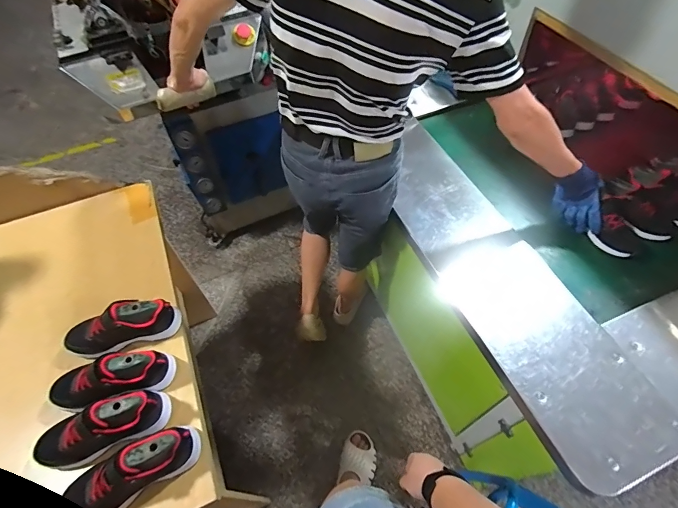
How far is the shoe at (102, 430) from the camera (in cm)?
65.1
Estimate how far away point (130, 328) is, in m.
0.716
